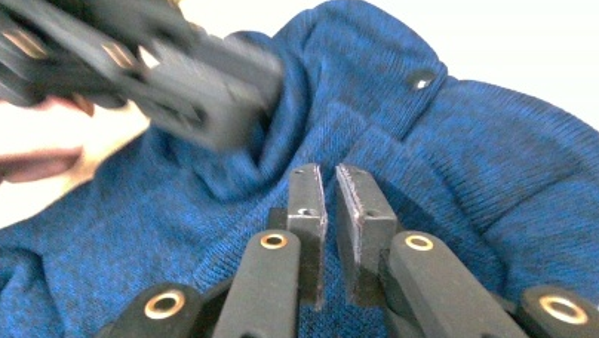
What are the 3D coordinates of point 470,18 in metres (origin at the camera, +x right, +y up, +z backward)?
(0.089, 0.078, -0.166)

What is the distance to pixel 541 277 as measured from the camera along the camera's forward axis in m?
0.078

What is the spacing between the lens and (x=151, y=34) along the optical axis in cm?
13.9

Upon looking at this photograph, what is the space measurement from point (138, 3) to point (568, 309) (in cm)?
16.6

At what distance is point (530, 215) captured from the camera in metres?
0.085

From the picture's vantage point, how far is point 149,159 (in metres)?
0.169

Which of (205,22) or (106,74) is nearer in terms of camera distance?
(106,74)

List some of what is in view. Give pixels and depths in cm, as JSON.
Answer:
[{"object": "small snap button", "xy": [421, 80], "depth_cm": 11.5}]

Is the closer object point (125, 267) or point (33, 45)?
point (33, 45)

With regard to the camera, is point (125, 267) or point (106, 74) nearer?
point (106, 74)

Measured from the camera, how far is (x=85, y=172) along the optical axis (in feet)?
0.672

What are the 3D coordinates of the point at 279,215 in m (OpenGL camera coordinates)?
(-0.006, -0.013, -0.089)

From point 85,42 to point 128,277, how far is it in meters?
0.087

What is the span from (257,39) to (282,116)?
0.223 feet

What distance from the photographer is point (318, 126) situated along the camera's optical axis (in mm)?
119

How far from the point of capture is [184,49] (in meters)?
0.142

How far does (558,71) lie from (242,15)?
0.192 m

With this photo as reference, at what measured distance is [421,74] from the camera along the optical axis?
0.116 m
